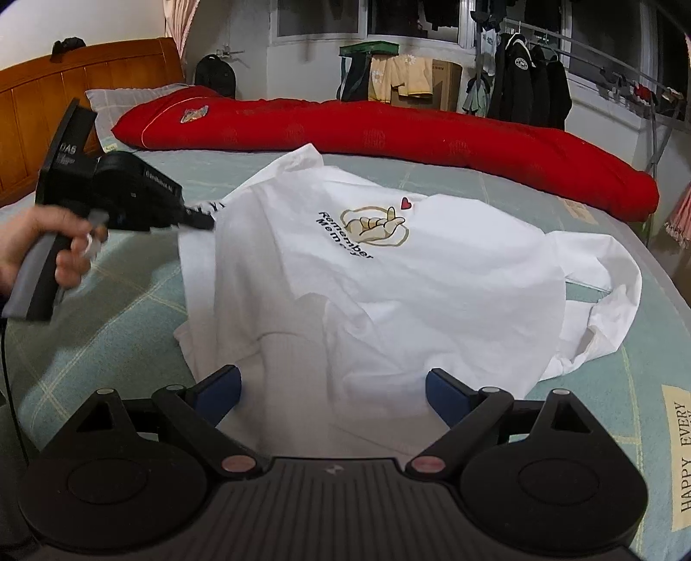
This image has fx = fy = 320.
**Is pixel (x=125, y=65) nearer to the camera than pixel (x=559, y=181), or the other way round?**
pixel (x=559, y=181)

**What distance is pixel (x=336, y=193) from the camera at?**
37.5 cm

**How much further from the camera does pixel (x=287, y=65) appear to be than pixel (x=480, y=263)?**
178.0 cm

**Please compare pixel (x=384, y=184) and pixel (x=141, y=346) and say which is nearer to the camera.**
pixel (x=141, y=346)

